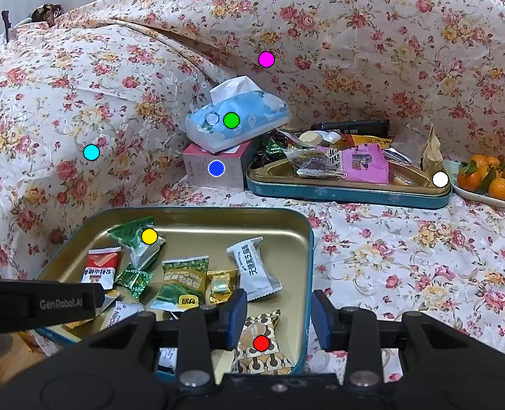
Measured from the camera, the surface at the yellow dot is 340 millimetres away.
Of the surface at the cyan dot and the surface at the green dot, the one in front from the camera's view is the surface at the cyan dot.
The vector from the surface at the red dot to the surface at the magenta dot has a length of 445 millimetres.
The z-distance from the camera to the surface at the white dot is 369 millimetres.
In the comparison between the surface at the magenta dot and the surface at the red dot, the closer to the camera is the surface at the red dot.
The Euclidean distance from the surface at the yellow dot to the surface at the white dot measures 418 millimetres.
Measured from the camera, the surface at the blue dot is 440 millimetres away.
